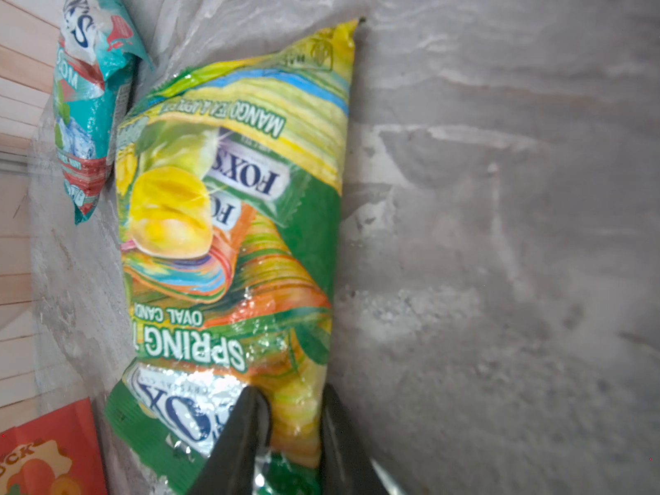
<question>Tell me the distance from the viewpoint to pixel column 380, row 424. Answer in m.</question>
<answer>0.089 m</answer>
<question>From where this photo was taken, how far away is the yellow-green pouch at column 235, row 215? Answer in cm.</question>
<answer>8.2 cm</answer>
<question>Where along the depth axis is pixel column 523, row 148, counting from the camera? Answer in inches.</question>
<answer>2.8 in</answer>
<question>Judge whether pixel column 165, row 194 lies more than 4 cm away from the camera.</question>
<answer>Yes</answer>
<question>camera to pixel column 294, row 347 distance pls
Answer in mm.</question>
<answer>79 mm</answer>
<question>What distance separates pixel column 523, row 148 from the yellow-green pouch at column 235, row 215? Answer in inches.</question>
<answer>2.9 in</answer>
